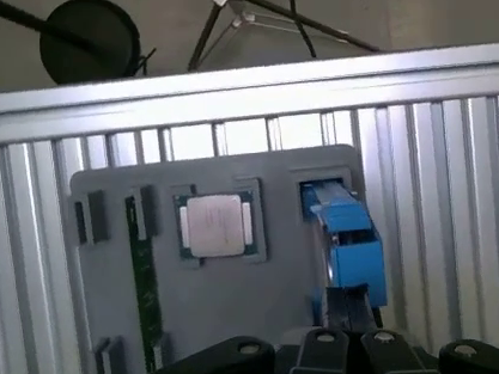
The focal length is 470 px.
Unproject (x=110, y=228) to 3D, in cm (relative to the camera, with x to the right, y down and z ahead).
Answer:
(-9.7, 2.9, 34.9)

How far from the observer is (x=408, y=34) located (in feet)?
3.526

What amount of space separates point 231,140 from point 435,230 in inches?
6.35

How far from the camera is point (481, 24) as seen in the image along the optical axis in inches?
41.51

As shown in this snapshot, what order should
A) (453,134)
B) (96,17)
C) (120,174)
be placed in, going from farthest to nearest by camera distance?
(96,17) → (120,174) → (453,134)

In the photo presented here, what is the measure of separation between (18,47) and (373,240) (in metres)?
1.236

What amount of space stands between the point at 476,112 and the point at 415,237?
0.100m

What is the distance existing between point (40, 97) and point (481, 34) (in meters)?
1.047

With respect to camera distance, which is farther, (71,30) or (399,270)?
(71,30)

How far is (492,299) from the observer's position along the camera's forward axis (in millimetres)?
331

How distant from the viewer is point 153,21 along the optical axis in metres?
1.138

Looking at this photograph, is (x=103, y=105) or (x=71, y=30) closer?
(x=103, y=105)

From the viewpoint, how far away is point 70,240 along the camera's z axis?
1.197 ft

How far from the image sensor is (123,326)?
359mm

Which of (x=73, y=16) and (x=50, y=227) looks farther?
(x=73, y=16)

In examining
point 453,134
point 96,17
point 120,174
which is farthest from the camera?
point 96,17

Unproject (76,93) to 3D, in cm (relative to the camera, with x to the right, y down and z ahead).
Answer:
(-12.4, -6.8, 35.0)

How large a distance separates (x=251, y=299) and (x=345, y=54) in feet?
2.823

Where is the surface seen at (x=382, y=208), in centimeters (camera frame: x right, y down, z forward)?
(9.6, 1.6, 33.2)

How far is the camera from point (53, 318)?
1.224ft

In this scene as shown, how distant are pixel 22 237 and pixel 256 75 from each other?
21.0cm

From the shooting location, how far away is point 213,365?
98mm

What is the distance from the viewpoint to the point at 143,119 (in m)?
0.347
